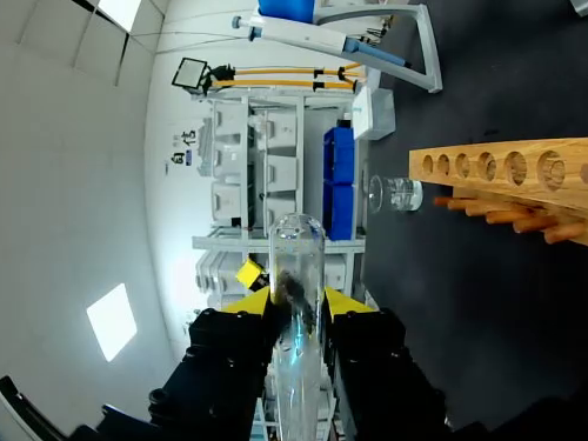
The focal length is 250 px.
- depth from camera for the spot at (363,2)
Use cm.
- 189 cm
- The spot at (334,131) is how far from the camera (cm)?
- 166 cm
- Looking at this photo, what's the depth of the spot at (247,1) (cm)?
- 195 cm
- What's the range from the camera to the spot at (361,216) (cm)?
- 224 cm
